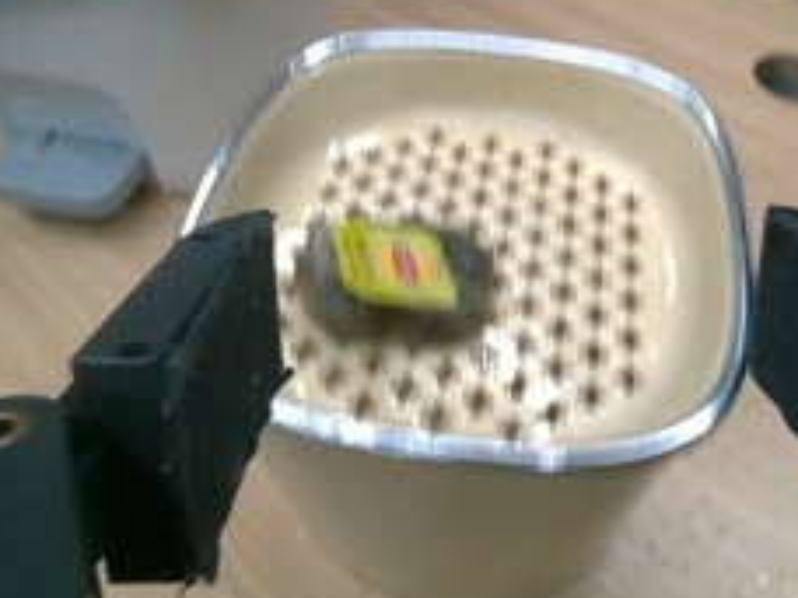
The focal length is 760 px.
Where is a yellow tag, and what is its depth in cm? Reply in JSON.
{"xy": [393, 260], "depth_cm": 20.2}
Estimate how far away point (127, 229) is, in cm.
36.3
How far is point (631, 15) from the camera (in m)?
0.495
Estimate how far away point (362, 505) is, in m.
0.188
